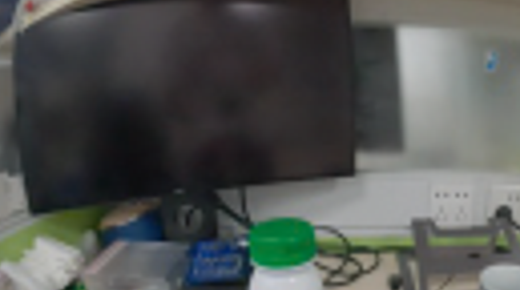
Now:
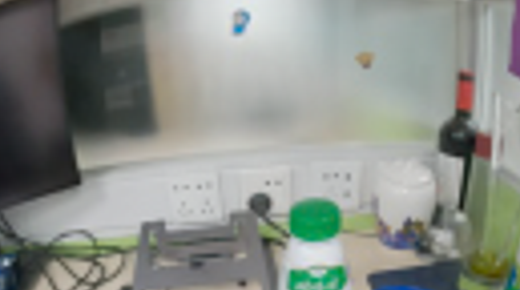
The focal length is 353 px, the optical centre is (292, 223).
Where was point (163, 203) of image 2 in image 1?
[424, 206]
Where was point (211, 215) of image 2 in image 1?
[464, 222]
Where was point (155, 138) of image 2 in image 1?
[415, 148]
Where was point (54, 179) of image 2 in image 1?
[328, 165]
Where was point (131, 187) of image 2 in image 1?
[392, 189]
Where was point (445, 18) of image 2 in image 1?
out of view
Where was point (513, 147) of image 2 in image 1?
out of view
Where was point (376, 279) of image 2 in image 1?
out of view
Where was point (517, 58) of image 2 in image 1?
out of view
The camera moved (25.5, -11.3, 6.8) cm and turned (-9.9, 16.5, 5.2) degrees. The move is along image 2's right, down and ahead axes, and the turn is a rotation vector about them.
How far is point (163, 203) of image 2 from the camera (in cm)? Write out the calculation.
Match in image 1: (424, 206)
Lens distortion: too large to triangulate
Depth ≈ 55.7 cm
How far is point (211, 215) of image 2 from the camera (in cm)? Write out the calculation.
Match in image 1: (464, 222)
Lens distortion: too large to triangulate
Depth ≈ 56.4 cm
